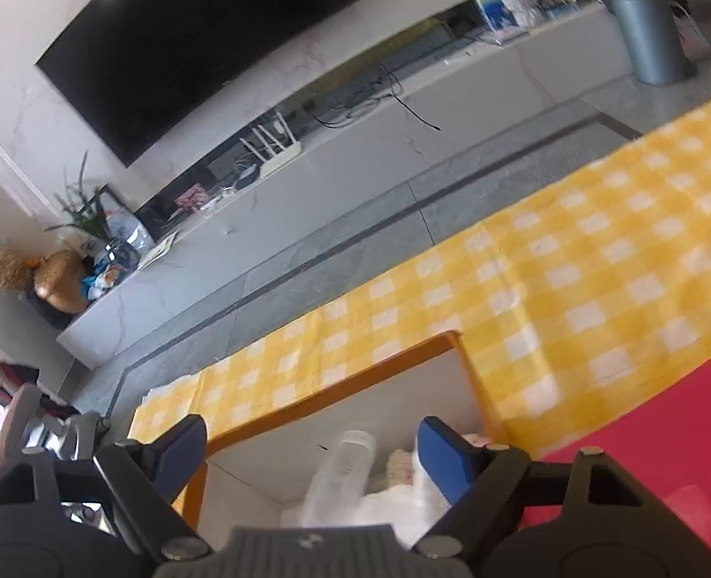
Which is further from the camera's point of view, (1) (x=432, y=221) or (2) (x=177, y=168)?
(2) (x=177, y=168)

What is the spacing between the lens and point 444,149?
4.830 feet

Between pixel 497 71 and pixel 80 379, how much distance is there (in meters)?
2.480

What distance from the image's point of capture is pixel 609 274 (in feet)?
1.089

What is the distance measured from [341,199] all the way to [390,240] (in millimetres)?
350

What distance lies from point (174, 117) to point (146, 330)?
1.024 meters

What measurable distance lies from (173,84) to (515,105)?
1242 millimetres

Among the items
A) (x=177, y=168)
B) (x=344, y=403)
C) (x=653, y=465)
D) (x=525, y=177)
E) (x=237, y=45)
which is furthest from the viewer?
(x=177, y=168)

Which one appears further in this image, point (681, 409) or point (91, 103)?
point (91, 103)

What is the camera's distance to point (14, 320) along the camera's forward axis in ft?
5.819

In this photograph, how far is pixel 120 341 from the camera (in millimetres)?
1952

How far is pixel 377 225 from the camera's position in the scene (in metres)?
1.426

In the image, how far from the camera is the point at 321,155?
147.7 centimetres

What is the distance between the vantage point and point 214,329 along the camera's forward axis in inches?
61.18

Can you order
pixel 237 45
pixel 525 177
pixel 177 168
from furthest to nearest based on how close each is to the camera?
pixel 177 168 → pixel 237 45 → pixel 525 177

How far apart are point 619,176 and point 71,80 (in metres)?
1.807

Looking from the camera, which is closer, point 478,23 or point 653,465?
point 653,465

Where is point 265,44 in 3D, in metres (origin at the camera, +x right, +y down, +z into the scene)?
(-0.298, -0.875, 1.343)

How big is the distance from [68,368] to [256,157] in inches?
62.22

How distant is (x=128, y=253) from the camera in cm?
173.1

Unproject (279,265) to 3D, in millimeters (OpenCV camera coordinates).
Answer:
(-289, -91, 1633)

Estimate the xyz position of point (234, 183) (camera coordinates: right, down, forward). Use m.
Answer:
(-0.479, -0.432, 1.665)

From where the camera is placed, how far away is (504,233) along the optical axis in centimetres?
44.4
